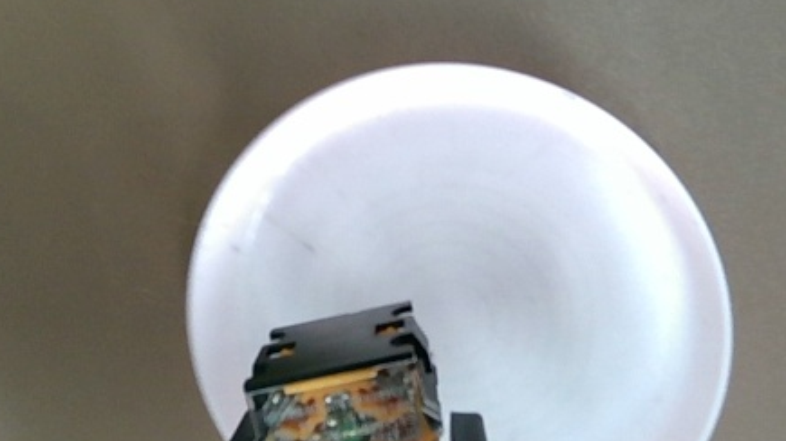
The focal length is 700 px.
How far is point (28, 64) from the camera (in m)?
0.264
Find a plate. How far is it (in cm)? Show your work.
Location: (472, 192)
Opposite edges: (207, 209), (731, 351)
Span in pixels = sqrt((731 - 207)^2 + (351 - 209)^2) = 543 px
True span: about 18.0 cm
Depth = focal length * true span / span in pixels = 700 * 18.0 / 543 = 23.2 cm
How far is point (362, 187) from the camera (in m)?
0.247
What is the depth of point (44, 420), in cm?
29.4
